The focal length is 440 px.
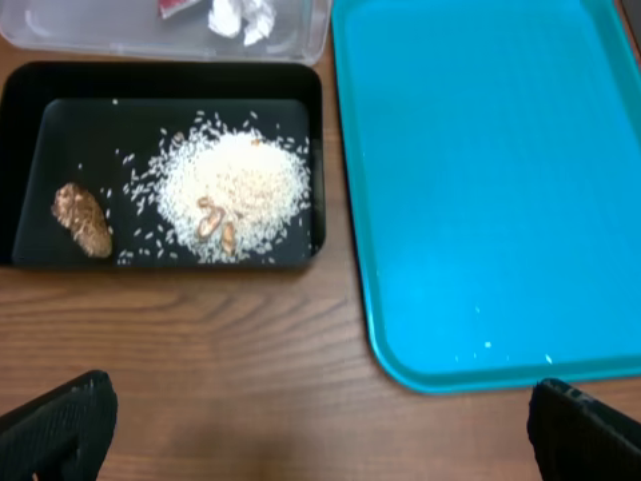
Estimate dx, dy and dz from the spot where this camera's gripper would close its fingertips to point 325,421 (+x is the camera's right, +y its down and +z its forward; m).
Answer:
(0.003, 0.103, 0.233)

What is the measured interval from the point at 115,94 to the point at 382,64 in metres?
0.259

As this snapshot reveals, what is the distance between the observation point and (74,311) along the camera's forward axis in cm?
34.6

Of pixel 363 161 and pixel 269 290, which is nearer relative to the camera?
pixel 269 290

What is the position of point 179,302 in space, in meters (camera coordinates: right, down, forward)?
(-0.114, 0.050, 0.352)

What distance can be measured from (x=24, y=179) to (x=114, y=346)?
0.560 feet

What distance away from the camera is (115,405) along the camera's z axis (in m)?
0.097

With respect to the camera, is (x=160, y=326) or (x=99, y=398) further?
(x=160, y=326)

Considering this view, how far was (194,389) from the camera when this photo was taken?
1.087 ft

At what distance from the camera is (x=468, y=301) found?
362mm

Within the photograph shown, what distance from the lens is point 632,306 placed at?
0.366 meters

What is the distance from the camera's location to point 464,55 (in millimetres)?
447

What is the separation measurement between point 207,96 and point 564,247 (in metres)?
0.354

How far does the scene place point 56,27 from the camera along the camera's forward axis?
39.9 centimetres

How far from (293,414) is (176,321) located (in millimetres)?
117

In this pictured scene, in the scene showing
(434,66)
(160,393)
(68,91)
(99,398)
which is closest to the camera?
(99,398)

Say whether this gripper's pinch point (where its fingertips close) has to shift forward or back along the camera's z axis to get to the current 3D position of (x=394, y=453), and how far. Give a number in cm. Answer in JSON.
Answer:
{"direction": "forward", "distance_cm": 22.7}

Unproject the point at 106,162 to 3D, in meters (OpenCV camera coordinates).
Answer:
(-0.191, -0.070, 0.387)

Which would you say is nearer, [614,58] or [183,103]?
[183,103]

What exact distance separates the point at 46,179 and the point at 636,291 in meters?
0.524

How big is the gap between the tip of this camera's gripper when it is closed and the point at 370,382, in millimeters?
258

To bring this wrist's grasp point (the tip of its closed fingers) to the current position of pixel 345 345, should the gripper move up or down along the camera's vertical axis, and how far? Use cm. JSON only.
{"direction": "down", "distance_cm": 5.0}

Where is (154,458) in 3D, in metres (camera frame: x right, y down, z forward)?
(-0.121, 0.159, 0.314)

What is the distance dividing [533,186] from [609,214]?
2.89 inches

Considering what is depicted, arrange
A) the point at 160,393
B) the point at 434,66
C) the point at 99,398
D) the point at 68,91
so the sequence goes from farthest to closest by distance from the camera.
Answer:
the point at 434,66 → the point at 68,91 → the point at 160,393 → the point at 99,398

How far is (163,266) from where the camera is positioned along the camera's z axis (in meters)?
0.356

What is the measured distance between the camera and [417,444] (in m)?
0.325
